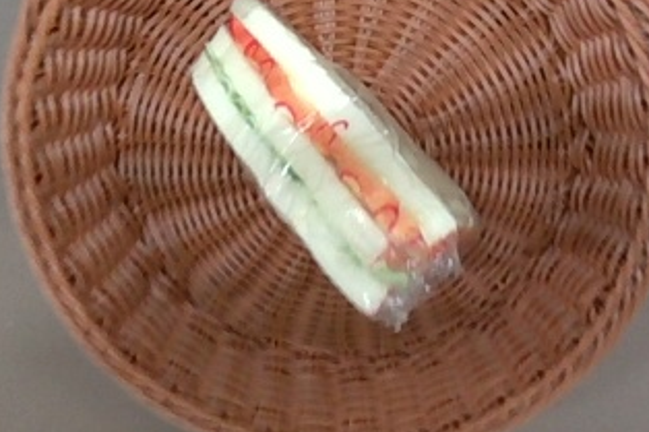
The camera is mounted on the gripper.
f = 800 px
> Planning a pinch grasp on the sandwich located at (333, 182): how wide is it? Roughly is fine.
56mm
